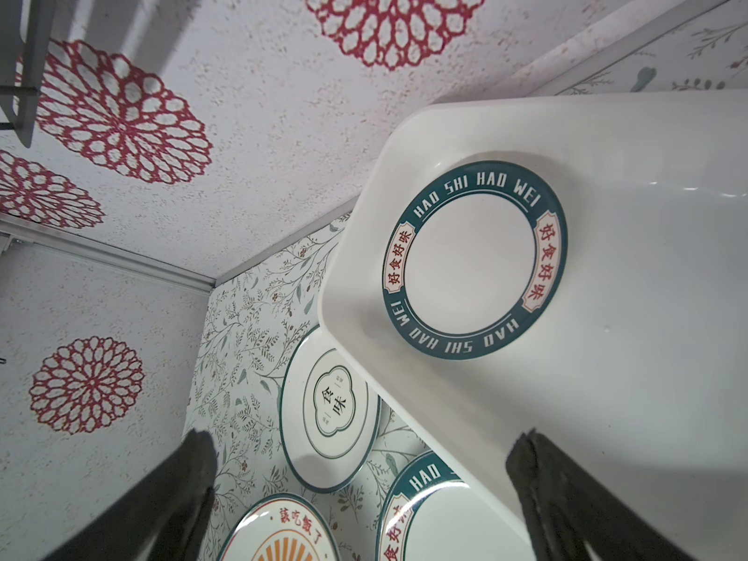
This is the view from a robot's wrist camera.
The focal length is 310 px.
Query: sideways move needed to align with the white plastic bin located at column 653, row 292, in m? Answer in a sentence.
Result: To be in line with the white plastic bin located at column 653, row 292, the fingertips should slide 0.194 m to the right.
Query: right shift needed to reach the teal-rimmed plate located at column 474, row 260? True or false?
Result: true
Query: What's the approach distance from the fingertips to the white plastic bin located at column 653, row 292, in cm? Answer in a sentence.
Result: In the gripper's forward direction, the gap from the tips to the white plastic bin located at column 653, row 292 measures 12.8 cm.
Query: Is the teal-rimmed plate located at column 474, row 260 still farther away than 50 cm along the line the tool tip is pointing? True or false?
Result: false
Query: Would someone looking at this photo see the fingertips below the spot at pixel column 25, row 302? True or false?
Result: True.
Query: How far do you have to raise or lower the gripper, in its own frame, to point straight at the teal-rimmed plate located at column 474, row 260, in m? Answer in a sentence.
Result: The TCP, moving up or down in the gripper's frame to center on the teal-rimmed plate located at column 474, row 260, needs to go 0.040 m down.
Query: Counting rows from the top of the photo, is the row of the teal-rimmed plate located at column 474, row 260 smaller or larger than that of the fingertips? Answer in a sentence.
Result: The row number is smaller for the teal-rimmed plate located at column 474, row 260.
